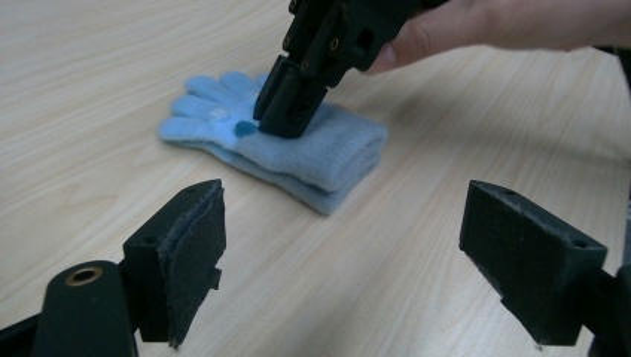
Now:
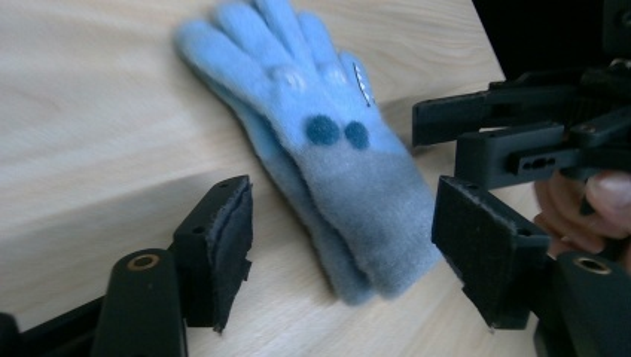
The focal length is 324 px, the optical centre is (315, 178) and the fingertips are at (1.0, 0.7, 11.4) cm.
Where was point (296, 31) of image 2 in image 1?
[218, 88]
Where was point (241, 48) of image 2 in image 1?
[187, 116]
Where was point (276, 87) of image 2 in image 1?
[209, 122]
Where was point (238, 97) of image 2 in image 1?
[194, 140]
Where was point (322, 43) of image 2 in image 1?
[240, 83]
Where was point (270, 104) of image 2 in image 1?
[210, 133]
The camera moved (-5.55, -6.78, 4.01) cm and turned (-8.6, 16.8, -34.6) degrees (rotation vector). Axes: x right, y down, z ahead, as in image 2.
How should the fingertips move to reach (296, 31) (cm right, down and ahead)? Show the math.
Match in image 1: (218, 88)
Lens distortion: small
With the camera's turn undone = (218, 88) rotated by (8.6, -16.8, 34.6) degrees = (199, -58)
Disparity in x = 199 - 296 = -97 px
Pixels from centre = 199 - 315 = -116 px
Depth = (focal length × move right - pixels from centre × move ahead) / disparity = (324 × (-5.55) - (-116) × 4.01) / (-97) = (-1798.2 - (-465.16)) / (-97) = -1333.04 / (-97) = 13.7 cm
Right of the camera = (x - centre x) × depth / focal length = (296 - 315) × 13.7 / 324 = -0.8 cm
Down from the camera = (y - centre y) × depth / focal length = (31 - 178) × 13.7 / 324 = -6.2 cm
Offset = (right, down, depth) - fingertips = (-0.8, -6.2, 13.7) - (1.0, 0.7, 11.4) = (-1.8, -6.9, 2.3) cm
Between the fingers? no
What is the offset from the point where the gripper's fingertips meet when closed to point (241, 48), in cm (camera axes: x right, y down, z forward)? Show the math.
Match in image 1: (187, 116)
Lens distortion: small
With the camera's turn undone = (187, 116) rotated by (8.6, -16.8, 34.6) degrees = (145, -57)
Disparity in y = -57 - 48 = -105 px
Pixels from centre = -57 - 178 = -235 px
Depth = (focal length × move down - pixels from centre × move ahead) / disparity = (324 × (-6.78) - (-235) × 4.01) / (-105) = (-2196.72 - (-942.35)) / (-105) = -1254.37 / (-105) = 11.9 cm
Right of the camera = (x - centre x) × depth / focal length = (241 - 315) × 11.9 / 324 = -2.7 cm
Down from the camera = (y - centre y) × depth / focal length = (48 - 178) × 11.9 / 324 = -4.8 cm
Offset = (right, down, depth) - fingertips = (-2.7, -4.8, 11.9) - (1.0, 0.7, 11.4) = (-3.7, -5.5, 0.5) cm
Between the fingers? no
